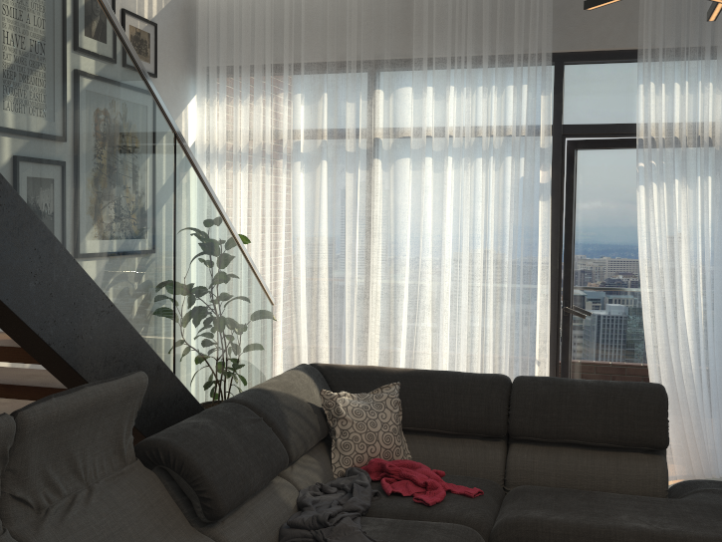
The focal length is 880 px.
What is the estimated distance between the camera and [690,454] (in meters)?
4.89

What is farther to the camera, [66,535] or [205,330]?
[205,330]

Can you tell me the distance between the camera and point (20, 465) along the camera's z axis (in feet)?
6.92

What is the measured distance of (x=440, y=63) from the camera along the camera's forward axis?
541 cm

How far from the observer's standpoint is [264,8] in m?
5.80

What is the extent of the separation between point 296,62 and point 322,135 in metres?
0.52

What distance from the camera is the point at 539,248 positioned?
5.34 metres

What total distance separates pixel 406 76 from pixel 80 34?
3296mm

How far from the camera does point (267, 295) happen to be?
418 cm

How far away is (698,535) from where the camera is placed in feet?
9.79

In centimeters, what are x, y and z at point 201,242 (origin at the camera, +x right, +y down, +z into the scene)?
(-63, -11, 345)

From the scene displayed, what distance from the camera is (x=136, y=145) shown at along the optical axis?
9.64 feet

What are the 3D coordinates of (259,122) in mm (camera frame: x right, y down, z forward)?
(-663, -970, 5736)

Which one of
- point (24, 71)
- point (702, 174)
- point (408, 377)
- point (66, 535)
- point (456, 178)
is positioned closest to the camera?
point (66, 535)

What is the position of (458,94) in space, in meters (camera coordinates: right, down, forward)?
(0.60, -1.08, 5.42)

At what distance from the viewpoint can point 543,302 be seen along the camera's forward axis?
5339mm

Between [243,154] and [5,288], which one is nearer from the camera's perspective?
[5,288]

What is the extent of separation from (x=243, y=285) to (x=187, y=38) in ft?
8.62

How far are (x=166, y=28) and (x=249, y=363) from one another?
8.59 ft

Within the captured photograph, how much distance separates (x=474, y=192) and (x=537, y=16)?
43.5 inches

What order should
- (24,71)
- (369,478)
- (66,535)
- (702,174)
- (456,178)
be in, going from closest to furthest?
(66,535), (24,71), (369,478), (702,174), (456,178)

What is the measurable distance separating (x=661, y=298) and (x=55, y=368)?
11.8 feet

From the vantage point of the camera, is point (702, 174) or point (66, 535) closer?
point (66, 535)
